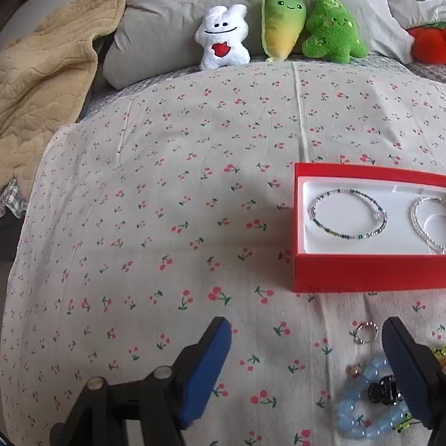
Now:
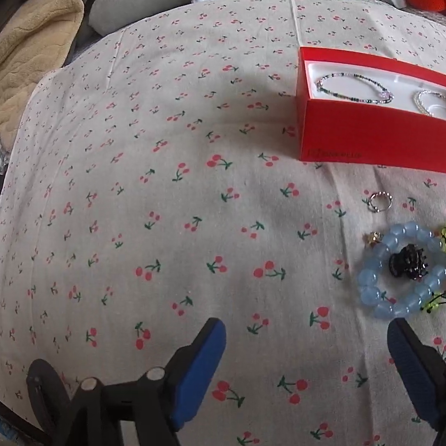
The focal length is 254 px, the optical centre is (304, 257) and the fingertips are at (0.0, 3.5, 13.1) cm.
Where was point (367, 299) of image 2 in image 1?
[344, 425]
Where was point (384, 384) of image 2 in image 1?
out of view
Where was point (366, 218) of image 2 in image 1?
[351, 351]
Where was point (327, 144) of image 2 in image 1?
[318, 282]
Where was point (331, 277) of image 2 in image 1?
[315, 406]
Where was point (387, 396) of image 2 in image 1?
out of view
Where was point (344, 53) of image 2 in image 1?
[341, 167]
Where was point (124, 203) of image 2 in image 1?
[137, 319]
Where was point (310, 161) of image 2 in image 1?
[303, 292]
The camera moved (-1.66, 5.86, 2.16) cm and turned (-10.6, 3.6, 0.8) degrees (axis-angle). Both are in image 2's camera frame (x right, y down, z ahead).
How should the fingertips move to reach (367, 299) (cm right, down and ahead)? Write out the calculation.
Same point in image 1: (344, 425)
Lens distortion: too large to triangulate
Depth by eye ≈ 13.7 cm
Right of the camera = (x - centre x) * depth / focal length = (367 - 304) * 13.7 / 254 = 3.4 cm
Down from the camera = (y - centre y) * depth / focal length = (299 - 257) * 13.7 / 254 = 2.3 cm
Offset = (right, down, depth) - fingertips = (3.4, 2.3, 13.7) - (0.0, 3.5, 13.1) = (3.4, -1.2, 0.6) cm
Would closing now pinch that exact spot? maybe
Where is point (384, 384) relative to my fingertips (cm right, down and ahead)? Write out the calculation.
Same point in image 1: out of view, so can't triangulate
Depth by eye ≈ 11.7 cm
Right of the camera ≈ 4.2 cm
Down from the camera ≈ 6.7 cm
Offset = (right, down, depth) - fingertips = (4.2, 6.7, 11.7) - (0.0, 3.5, 13.1) = (4.2, 3.2, -1.4) cm
Would closing now pinch that exact spot? no
